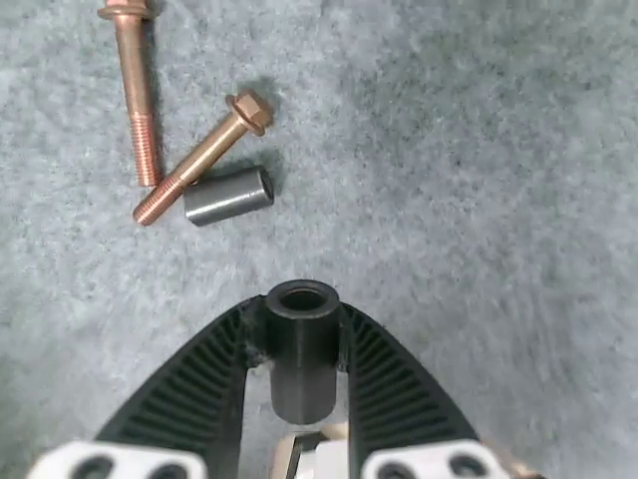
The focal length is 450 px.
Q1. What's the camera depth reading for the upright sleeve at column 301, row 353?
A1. 11.5 centimeters

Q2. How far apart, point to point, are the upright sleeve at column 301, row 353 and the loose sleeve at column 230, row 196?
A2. 8.5 centimeters

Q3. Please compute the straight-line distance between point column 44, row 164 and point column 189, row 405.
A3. 15.7 centimeters

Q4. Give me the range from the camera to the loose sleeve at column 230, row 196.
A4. 18.0 centimeters

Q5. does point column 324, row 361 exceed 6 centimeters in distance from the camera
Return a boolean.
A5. true

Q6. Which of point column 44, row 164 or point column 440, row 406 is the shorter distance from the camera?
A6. point column 440, row 406

